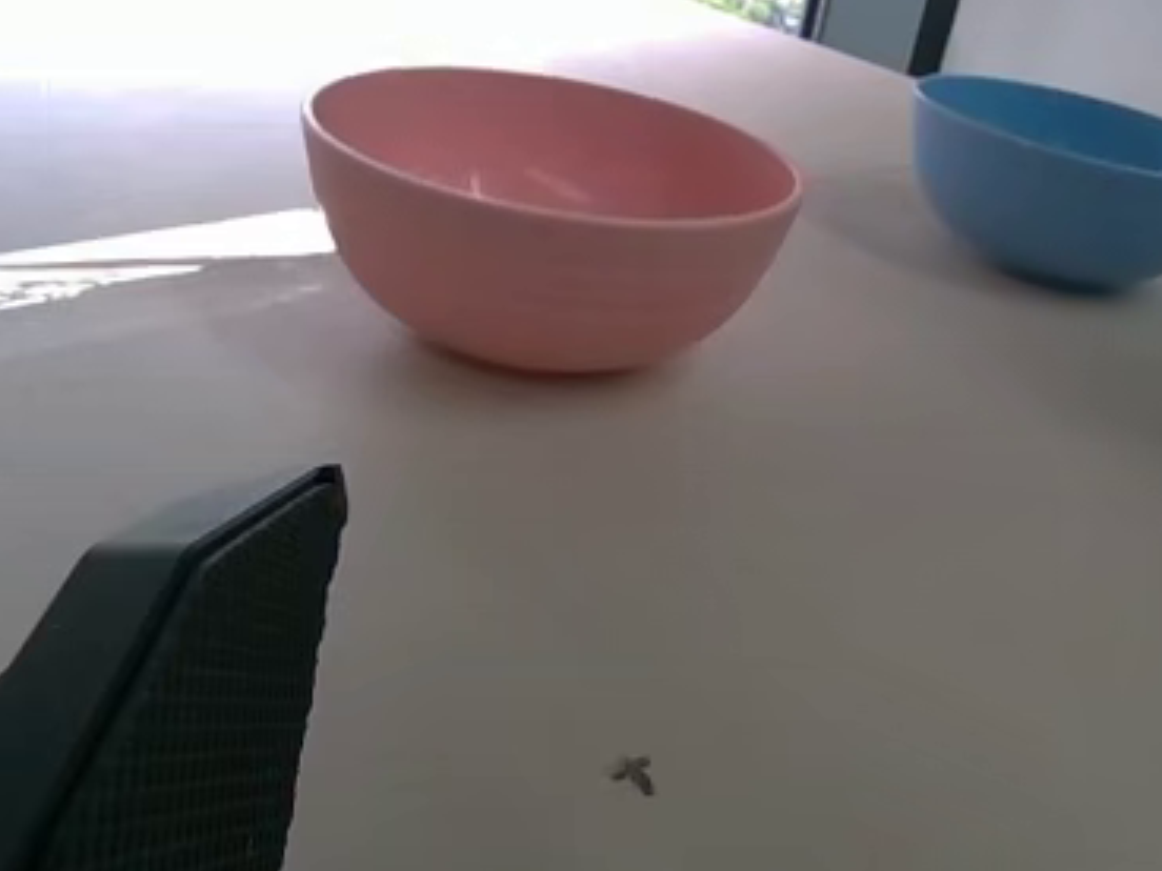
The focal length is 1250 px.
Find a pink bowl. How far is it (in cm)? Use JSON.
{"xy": [538, 222], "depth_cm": 26.6}
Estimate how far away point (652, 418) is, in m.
0.33
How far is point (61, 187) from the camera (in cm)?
40.3
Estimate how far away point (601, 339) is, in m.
0.30
